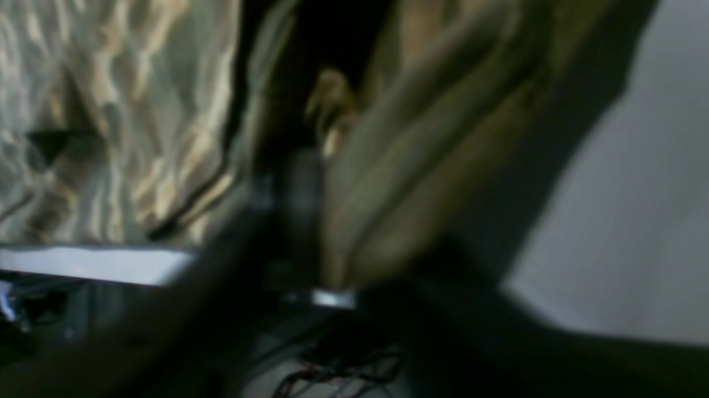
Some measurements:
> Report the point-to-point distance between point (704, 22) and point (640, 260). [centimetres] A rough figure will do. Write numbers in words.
Five centimetres
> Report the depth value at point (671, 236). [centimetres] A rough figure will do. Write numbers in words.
Ten centimetres
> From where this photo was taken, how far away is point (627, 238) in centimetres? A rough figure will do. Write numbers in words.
Ten centimetres
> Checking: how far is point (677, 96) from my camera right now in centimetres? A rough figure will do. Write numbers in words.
Nine centimetres
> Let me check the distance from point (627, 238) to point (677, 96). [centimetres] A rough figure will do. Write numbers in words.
Three centimetres
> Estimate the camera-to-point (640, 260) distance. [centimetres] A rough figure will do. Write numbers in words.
Ten centimetres
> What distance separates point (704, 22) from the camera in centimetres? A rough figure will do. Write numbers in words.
Nine centimetres
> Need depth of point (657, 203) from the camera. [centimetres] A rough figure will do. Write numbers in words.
Ten centimetres
